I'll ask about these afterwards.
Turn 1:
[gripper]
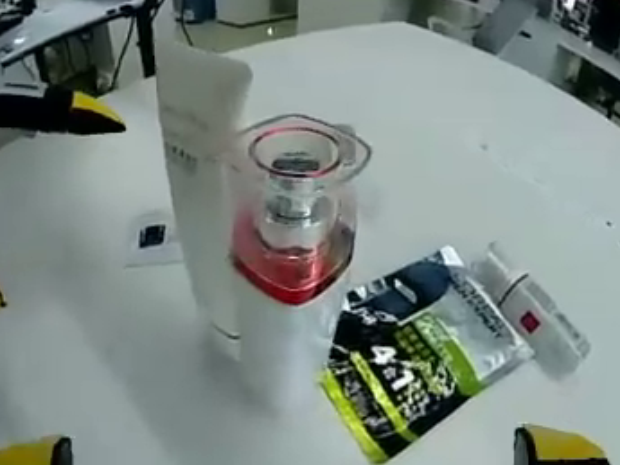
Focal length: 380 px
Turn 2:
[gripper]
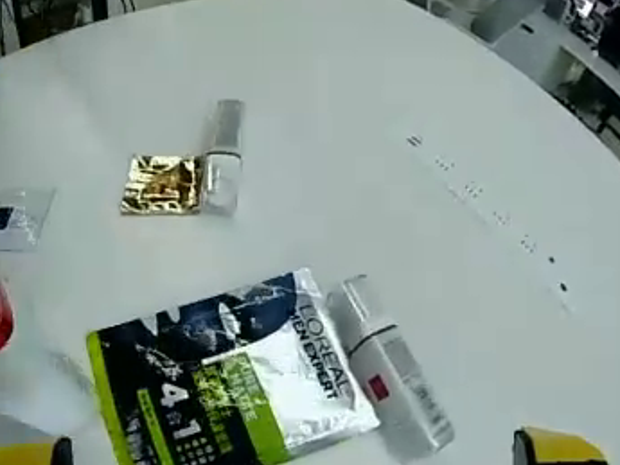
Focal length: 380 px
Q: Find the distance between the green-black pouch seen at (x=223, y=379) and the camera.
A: ~8.1 in
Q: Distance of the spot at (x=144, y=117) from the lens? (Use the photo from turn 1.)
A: ~18.1 in
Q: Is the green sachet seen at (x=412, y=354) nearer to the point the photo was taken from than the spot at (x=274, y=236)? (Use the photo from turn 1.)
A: no
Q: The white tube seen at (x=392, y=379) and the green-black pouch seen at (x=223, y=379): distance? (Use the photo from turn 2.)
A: ~3.9 in
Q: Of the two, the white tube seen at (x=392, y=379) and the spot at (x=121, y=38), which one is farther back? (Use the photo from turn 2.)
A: the spot at (x=121, y=38)
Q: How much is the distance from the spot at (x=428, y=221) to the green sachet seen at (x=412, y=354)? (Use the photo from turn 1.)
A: ~5.7 in
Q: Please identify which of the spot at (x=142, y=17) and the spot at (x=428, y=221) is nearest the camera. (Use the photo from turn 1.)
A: the spot at (x=428, y=221)
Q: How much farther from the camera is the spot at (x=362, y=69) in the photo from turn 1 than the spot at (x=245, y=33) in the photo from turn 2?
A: 4.8 in
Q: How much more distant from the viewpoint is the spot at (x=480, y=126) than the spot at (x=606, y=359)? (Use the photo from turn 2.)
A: ~7.7 in
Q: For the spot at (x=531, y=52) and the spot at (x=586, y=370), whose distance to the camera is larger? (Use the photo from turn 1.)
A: the spot at (x=531, y=52)
